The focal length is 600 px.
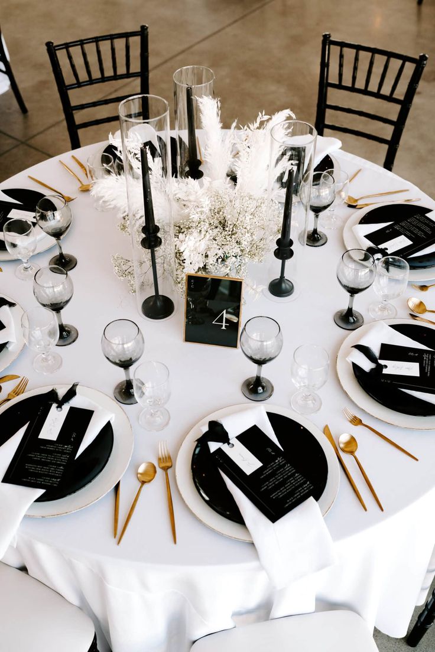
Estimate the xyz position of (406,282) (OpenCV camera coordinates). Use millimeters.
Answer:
(516, -120, 1641)

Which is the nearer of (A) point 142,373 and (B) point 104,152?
(A) point 142,373

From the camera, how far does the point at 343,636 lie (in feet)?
4.47

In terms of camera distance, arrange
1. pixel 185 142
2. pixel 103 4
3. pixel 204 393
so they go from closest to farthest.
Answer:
pixel 204 393 < pixel 185 142 < pixel 103 4

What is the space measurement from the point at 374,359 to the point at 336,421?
20 cm

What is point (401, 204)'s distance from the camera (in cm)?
197

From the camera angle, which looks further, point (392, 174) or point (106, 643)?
point (392, 174)

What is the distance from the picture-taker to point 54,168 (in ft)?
7.08

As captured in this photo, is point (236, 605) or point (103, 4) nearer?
point (236, 605)

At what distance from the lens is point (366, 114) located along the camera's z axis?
8.60ft

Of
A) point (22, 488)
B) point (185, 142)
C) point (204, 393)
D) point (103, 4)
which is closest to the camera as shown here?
point (22, 488)

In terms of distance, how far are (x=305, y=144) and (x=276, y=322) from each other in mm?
462

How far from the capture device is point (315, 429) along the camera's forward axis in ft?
4.60

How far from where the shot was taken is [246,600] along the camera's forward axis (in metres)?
1.33

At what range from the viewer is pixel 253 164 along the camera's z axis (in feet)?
5.24

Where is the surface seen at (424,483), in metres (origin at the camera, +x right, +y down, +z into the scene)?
(0.45, 0.34, 1.32)

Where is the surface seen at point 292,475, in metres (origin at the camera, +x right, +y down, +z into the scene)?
(0.16, 0.32, 1.29)

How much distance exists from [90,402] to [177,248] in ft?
1.59

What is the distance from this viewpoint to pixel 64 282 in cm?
156

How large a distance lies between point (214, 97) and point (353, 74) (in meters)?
0.92

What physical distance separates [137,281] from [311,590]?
892 millimetres

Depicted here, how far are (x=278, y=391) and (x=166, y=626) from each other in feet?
2.00

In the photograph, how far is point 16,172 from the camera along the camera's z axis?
148 inches
